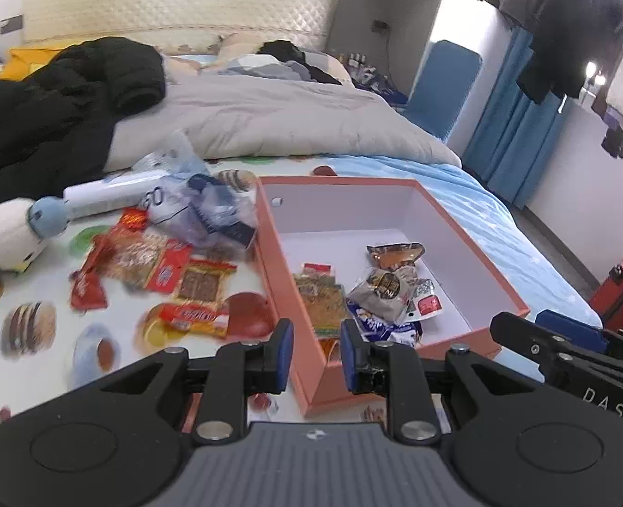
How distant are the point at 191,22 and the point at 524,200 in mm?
2381

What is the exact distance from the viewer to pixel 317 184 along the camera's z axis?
566 millimetres

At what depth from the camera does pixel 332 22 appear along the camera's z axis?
68.99 inches

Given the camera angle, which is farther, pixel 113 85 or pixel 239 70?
pixel 239 70

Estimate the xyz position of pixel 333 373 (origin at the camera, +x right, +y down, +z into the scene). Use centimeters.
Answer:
(2.0, 11.0, 30.6)

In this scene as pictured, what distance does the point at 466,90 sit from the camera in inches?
59.26

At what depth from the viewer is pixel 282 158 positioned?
821 millimetres

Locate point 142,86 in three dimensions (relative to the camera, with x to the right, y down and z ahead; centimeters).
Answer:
(-38.0, -36.9, 64.0)

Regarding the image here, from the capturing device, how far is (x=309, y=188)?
56.6cm

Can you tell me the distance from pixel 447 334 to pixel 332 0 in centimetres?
199.2

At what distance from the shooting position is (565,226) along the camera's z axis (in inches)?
74.33

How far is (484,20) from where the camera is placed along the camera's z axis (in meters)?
1.576

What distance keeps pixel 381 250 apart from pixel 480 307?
0.640 ft

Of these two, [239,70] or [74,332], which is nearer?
[74,332]

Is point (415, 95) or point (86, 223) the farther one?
point (415, 95)

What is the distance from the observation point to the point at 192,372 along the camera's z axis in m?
0.090

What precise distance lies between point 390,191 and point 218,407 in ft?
1.948

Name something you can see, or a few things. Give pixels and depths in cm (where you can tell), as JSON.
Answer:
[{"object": "clear plastic bag", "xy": [208, 211]}, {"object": "white tube", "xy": [106, 195], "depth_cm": 52.7}, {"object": "black jacket", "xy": [32, 119]}, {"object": "salmon-pink box", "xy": [466, 239], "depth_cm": 50.7}, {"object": "plush penguin", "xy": [0, 239]}]
